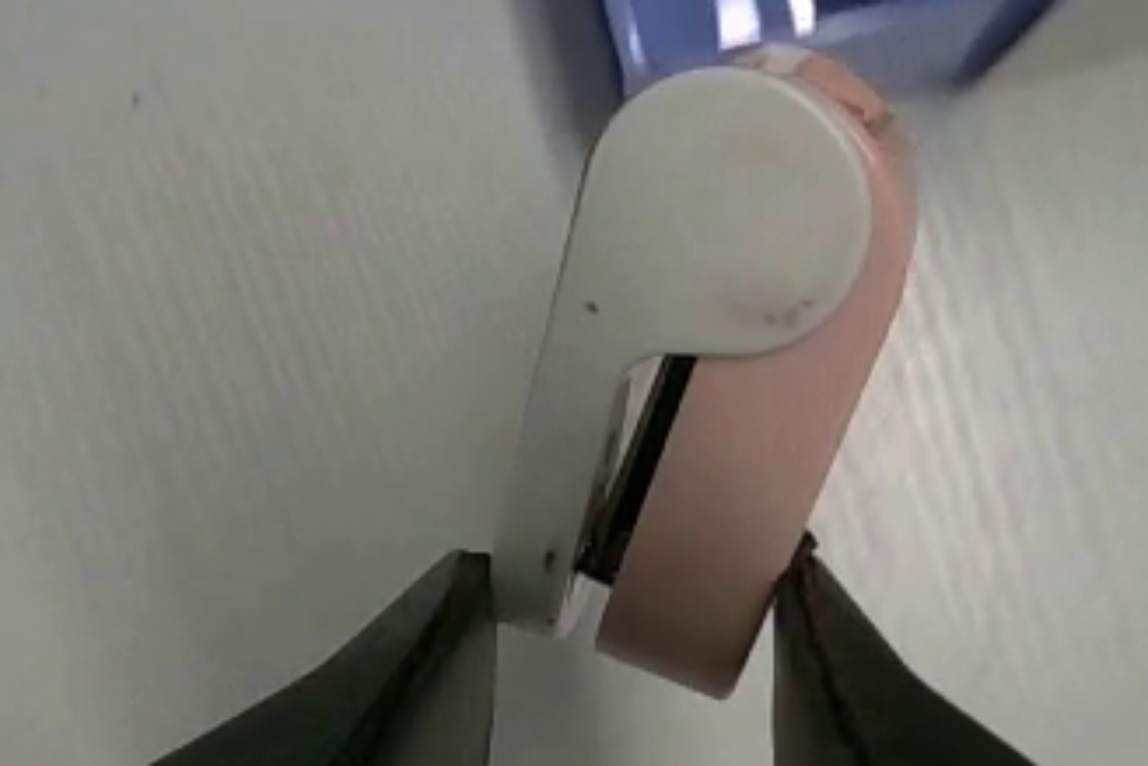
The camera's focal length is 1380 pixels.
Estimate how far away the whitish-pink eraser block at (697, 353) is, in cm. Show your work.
Physical span ≈ 3.0 cm
Endpoints: (554, 304), (855, 408)
Span in the image = √((855 - 554)² + (408 - 304)²) = 318 px
Depth = focal length · physical span / span in the image = 1380 · 3.0 / 318 = 13.0 cm
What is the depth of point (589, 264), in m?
0.128
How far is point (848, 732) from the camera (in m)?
0.095
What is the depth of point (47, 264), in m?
0.288
